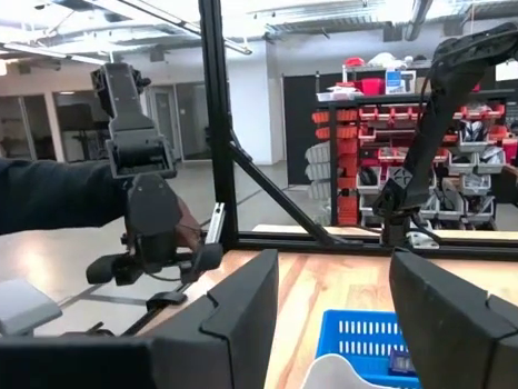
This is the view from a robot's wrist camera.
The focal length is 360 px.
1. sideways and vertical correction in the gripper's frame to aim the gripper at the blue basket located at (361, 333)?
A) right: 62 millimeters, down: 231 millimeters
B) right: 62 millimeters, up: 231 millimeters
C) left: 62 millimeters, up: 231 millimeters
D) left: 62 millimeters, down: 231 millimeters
A
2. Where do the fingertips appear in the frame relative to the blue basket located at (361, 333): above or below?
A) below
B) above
B
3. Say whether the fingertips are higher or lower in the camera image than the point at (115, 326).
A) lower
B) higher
B
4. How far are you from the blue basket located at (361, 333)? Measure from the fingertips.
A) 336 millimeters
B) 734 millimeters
A
